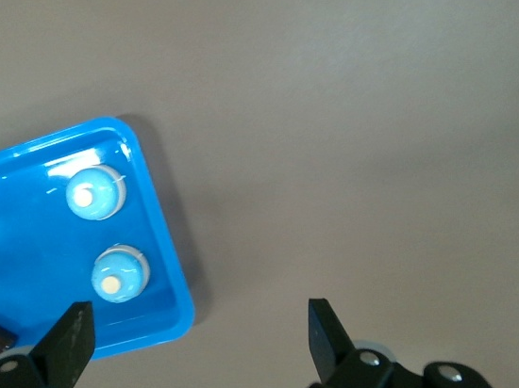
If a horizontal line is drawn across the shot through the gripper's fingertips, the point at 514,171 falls above it.
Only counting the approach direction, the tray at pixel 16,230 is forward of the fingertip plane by 27.8 cm.
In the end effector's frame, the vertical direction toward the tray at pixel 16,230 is down.
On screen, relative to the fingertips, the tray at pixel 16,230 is higher.
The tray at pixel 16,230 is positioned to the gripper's left.
